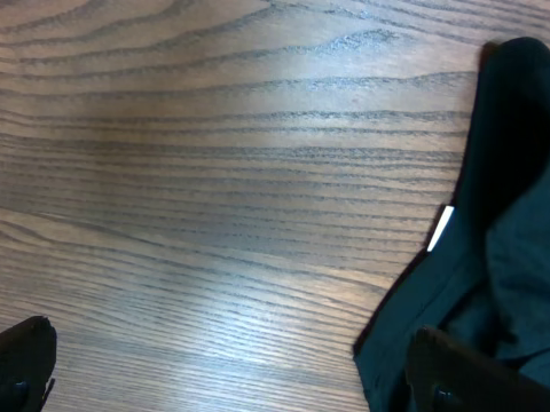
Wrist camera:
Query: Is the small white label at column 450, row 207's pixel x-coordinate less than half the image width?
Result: no
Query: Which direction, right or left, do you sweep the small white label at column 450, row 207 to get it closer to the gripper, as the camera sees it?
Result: left
